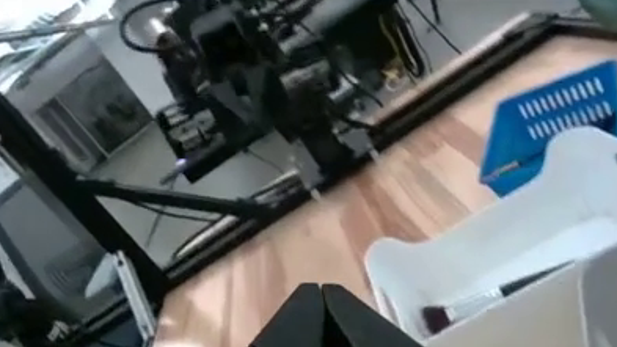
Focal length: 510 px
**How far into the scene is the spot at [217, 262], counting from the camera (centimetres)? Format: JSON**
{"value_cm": 81.9}

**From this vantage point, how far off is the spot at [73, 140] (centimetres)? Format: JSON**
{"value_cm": 397.0}

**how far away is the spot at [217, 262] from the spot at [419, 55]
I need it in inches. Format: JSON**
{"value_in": 48.8}

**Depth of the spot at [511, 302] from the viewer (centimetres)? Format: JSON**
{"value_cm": 29.6}

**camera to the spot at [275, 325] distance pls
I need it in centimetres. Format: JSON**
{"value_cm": 8.1}

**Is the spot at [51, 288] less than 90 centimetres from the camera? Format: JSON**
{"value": false}

